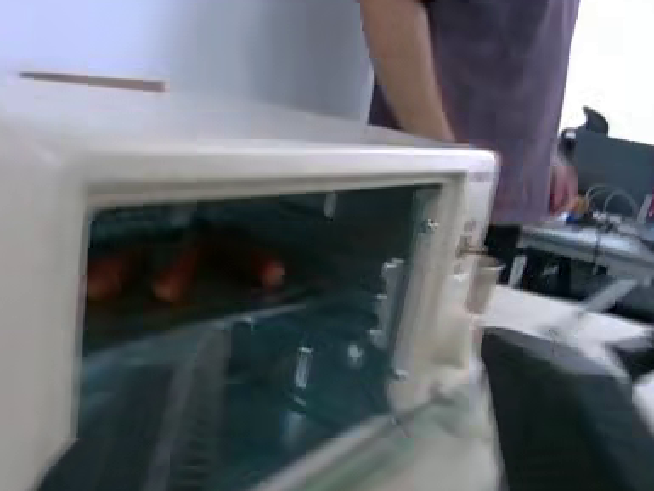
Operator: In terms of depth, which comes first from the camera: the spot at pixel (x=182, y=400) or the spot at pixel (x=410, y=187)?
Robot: The spot at pixel (x=182, y=400).
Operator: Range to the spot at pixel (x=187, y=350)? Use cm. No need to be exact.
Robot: 8 cm.
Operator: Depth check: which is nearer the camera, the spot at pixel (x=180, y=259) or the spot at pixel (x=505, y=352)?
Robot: The spot at pixel (x=505, y=352).
